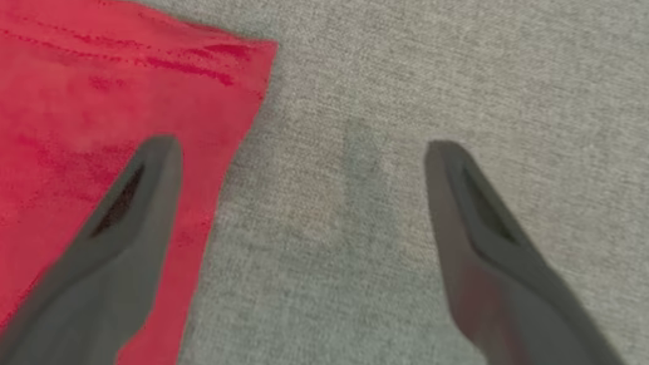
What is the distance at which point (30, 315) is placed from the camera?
7.1 cm

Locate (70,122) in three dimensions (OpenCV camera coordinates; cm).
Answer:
(-7.0, -1.6, 16.6)

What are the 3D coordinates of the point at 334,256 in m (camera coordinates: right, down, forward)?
(0.002, 0.020, 0.177)

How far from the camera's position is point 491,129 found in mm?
184

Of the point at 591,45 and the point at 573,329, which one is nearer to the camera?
the point at 573,329

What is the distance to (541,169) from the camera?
0.19 metres

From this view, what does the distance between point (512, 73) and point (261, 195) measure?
0.272ft

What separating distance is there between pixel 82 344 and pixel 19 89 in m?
0.12

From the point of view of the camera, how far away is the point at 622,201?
7.50 inches

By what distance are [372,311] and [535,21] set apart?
3.90 inches

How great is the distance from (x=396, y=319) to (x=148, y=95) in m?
0.09

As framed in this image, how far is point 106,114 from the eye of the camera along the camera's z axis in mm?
167

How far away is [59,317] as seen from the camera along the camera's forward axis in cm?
7.2

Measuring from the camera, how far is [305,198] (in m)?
0.18

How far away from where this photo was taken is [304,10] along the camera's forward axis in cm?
17.6

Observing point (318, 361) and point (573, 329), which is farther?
point (318, 361)

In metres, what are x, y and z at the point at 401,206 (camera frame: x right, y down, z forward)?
(0.021, 0.006, 0.180)

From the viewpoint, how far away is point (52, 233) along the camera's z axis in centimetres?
16.4

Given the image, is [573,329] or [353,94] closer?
[573,329]

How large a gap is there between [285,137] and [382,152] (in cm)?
2.8

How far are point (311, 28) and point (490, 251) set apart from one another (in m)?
0.11
